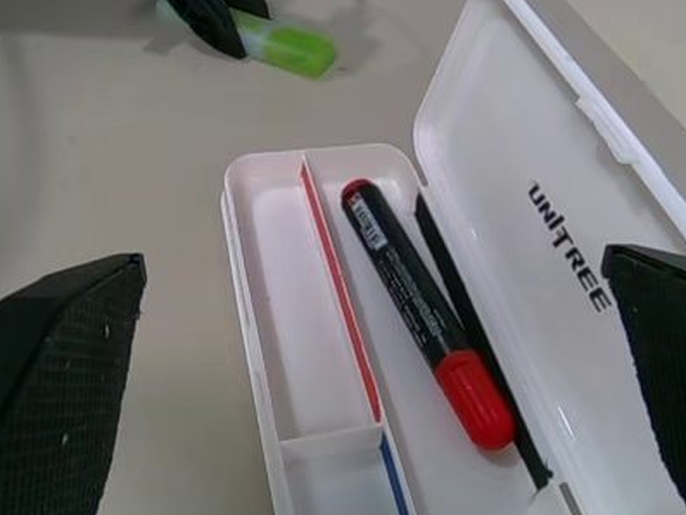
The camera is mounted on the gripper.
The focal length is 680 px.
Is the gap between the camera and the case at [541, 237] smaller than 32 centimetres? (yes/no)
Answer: Yes
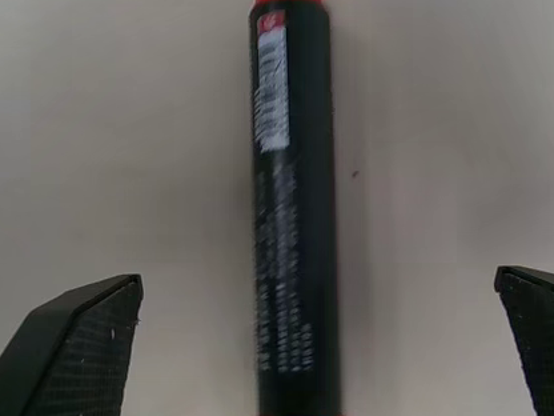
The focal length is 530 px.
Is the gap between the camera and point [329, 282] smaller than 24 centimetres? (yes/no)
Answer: Yes
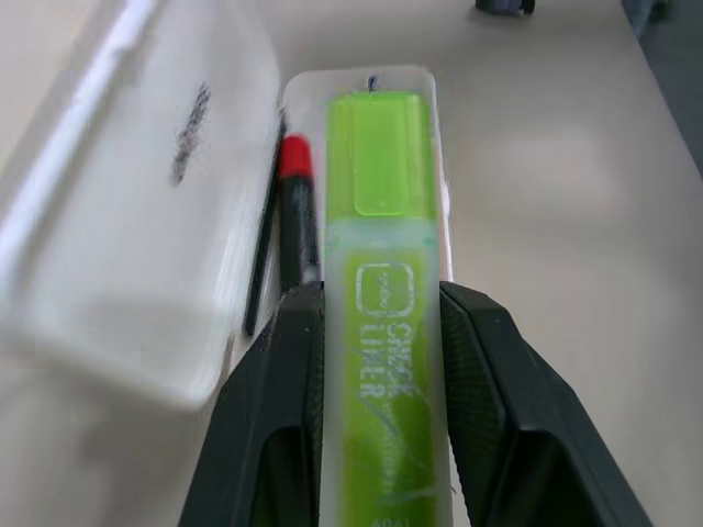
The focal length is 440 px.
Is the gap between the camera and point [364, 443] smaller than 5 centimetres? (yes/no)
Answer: No
